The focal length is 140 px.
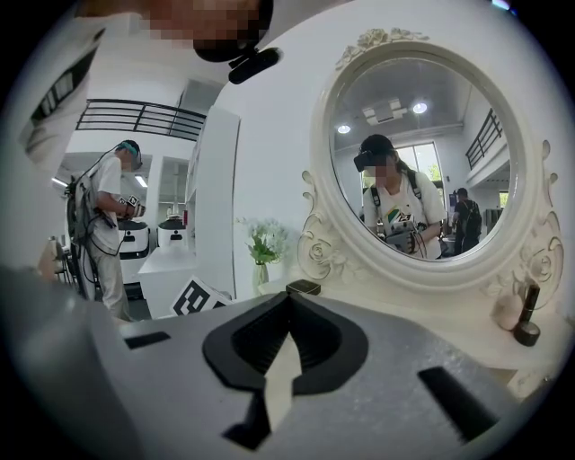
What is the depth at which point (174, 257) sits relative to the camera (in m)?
0.931

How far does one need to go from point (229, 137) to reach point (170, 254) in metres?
1.131

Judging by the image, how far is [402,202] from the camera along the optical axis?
0.232 m

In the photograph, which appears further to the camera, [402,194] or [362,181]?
[362,181]

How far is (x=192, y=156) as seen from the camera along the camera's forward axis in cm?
111.7

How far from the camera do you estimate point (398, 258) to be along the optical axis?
217mm

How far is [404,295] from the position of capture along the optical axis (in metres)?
0.207

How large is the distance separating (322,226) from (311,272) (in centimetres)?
13.5

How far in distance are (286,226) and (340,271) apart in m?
0.245

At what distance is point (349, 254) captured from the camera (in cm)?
30.0

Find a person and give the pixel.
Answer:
[110,225]

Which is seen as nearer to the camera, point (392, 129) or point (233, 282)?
point (392, 129)

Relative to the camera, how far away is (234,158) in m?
0.882

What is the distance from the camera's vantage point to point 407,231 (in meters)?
0.223

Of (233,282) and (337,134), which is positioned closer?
(337,134)

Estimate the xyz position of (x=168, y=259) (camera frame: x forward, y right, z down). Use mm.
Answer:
(856, -962, 254)

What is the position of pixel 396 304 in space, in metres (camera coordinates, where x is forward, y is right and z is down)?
(0.217, 0.226, 0.161)

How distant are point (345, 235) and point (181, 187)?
3.794 meters
